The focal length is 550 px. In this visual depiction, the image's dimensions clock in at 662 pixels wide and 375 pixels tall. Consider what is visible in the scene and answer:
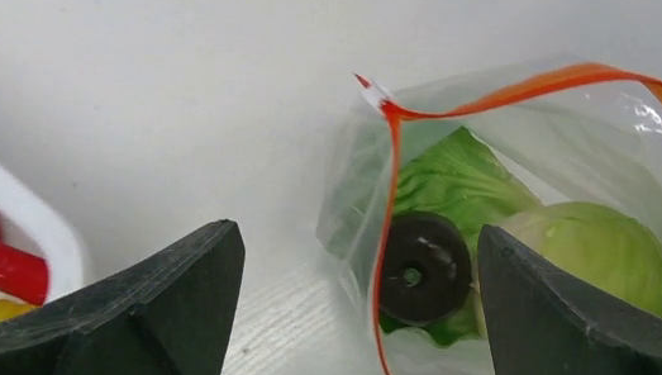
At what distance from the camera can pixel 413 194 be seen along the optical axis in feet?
1.103

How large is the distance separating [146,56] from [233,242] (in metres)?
0.360

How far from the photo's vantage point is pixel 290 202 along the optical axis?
424 millimetres

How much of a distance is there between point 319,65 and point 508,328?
0.379m

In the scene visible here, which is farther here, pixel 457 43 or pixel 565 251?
pixel 457 43

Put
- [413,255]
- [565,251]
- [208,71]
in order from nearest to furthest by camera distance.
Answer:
[565,251] < [413,255] < [208,71]

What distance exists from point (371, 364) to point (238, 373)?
9.2 centimetres

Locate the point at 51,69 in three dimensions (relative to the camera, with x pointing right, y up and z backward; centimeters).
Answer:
(-22.3, 9.5, -45.4)

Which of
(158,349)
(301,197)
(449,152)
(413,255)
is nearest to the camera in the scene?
(158,349)

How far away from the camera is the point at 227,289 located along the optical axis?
0.140 m

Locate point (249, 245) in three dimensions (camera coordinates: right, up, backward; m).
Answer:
(-0.059, -0.042, -0.413)

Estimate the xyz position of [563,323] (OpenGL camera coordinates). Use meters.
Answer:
(0.034, -0.020, -0.079)

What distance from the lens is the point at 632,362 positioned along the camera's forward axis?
0.058 m

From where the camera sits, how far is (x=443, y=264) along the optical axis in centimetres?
28.7

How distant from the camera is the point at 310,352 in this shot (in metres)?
0.389

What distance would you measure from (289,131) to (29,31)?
0.230 m

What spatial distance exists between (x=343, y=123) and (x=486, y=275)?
12.69 inches

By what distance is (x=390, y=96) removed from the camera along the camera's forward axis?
0.448 m

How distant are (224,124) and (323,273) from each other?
14.2 cm

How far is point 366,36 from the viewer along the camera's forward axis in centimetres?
47.3

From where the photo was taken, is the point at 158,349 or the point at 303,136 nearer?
the point at 158,349

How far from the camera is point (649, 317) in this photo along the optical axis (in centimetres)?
8.0

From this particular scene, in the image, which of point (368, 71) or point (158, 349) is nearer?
point (158, 349)
